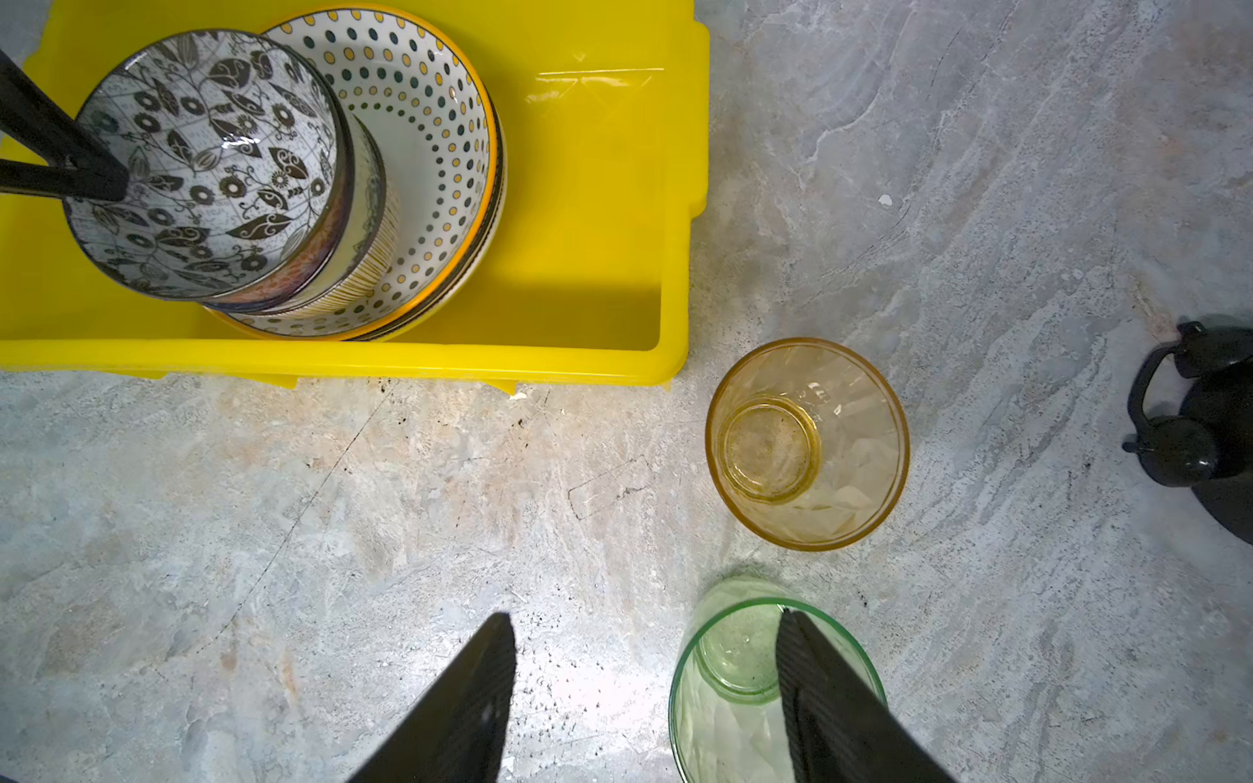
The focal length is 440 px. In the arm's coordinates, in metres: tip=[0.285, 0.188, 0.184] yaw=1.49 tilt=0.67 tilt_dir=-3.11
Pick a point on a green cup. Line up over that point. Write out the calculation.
Green cup: pixel (718, 711)
Where the gripper would land: (666, 534)
Gap right in the image ≈ 0.027 m
Gap up in the image ≈ -0.090 m
Image right, in the arm's axes = (cos(yaw), sin(yaw)) = (cos(1.49), sin(1.49)) = (0.081, 0.997)
Image up, in the arm's axes = (-sin(yaw), cos(yaw)) = (-0.997, 0.081)
Move = gap right × image right + gap up × image up = 0.027 × (0.081, 0.997) + (-0.090) × (-0.997, 0.081) = (0.092, 0.020) m
New position = tip + move = (0.285, 0.188) + (0.092, 0.020) = (0.377, 0.208) m
Distance to move = √(0.092² + 0.020²) = 0.094 m
Lined up before the move (within 0.02 m)? 0.094 ≥ 0.02, so no
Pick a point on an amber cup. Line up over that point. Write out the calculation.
Amber cup: pixel (806, 444)
Where the gripper would land: (666, 534)
Gap right in the image ≈ 0.086 m
Gap up in the image ≈ 0.050 m
Image right, in the arm's axes = (cos(yaw), sin(yaw)) = (cos(1.49), sin(1.49)) = (0.081, 0.997)
Image up, in the arm's axes = (-sin(yaw), cos(yaw)) = (-0.997, 0.081)
Move = gap right × image right + gap up × image up = 0.086 × (0.081, 0.997) + 0.050 × (-0.997, 0.081) = (-0.043, 0.090) m
New position = tip + move = (0.285, 0.188) + (-0.043, 0.090) = (0.242, 0.278) m
Distance to move = √((-0.043)² + 0.090²) = 0.100 m
Lined up before the move (within 0.02 m)? 0.100 ≥ 0.02, so no
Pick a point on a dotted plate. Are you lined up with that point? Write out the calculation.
Dotted plate: pixel (435, 136)
Where the gripper would land: (666, 534)
Gap right in the image ≈ -0.146 m
Gap up in the image ≈ 0.238 m
Image right, in the arm's axes = (cos(yaw), sin(yaw)) = (cos(1.49), sin(1.49)) = (0.081, 0.997)
Image up, in the arm's axes = (-sin(yaw), cos(yaw)) = (-0.997, 0.081)
Move = gap right × image right + gap up × image up = -0.146 × (0.081, 0.997) + 0.238 × (-0.997, 0.081) = (-0.249, -0.126) m
New position = tip + move = (0.285, 0.188) + (-0.249, -0.126) = (0.036, 0.062) m
Distance to move = √((-0.249)² + (-0.126)²) = 0.279 m
Lined up (within 0.02 m)? 0.279 ≥ 0.02, so no
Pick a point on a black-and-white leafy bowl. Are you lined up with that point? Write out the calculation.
Black-and-white leafy bowl: pixel (204, 164)
Where the gripper would land: (666, 534)
Gap right in the image ≈ -0.228 m
Gap up in the image ≈ 0.179 m
Image right, in the arm's axes = (cos(yaw), sin(yaw)) = (cos(1.49), sin(1.49)) = (0.081, 0.997)
Image up, in the arm's axes = (-sin(yaw), cos(yaw)) = (-0.997, 0.081)
Move = gap right × image right + gap up × image up = -0.228 × (0.081, 0.997) + 0.179 × (-0.997, 0.081) = (-0.197, -0.213) m
New position = tip + move = (0.285, 0.188) + (-0.197, -0.213) = (0.088, -0.025) m
Distance to move = √((-0.197)² + (-0.213)²) = 0.290 m
Lined up (within 0.02 m)? 0.290 ≥ 0.02, so no
